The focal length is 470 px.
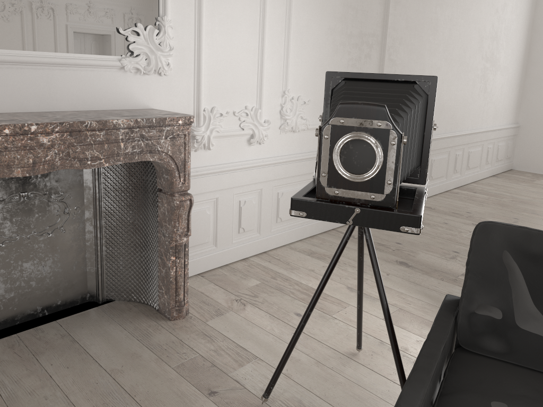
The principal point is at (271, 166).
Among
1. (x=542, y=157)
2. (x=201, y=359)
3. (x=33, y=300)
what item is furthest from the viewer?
(x=542, y=157)

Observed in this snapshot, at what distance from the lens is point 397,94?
2008 mm

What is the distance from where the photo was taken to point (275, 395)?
2229 millimetres

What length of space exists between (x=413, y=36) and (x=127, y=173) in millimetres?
3640

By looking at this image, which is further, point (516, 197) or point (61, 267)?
point (516, 197)

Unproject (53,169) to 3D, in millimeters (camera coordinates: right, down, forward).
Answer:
(-1007, 15, 2169)

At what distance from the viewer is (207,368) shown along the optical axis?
2.41 metres

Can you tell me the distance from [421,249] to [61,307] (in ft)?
9.73

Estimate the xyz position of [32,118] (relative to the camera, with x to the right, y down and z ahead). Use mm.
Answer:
(-1131, -225, 2218)

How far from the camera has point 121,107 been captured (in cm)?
285

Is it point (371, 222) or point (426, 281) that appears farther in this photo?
point (426, 281)

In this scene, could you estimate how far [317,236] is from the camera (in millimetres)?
4438

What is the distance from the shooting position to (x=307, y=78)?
4.01m

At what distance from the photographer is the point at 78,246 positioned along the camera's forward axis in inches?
115

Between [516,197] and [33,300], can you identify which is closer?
[33,300]

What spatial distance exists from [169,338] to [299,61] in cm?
238

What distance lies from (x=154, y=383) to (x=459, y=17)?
5.46 metres

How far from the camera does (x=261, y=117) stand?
3.67 m

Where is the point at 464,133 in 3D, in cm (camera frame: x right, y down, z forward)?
(266, -44, 646)

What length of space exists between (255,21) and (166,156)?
1438 millimetres

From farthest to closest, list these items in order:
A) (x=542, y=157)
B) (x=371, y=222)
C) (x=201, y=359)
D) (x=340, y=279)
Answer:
(x=542, y=157) > (x=340, y=279) > (x=201, y=359) > (x=371, y=222)

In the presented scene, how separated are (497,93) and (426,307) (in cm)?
514

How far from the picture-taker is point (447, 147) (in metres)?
6.21
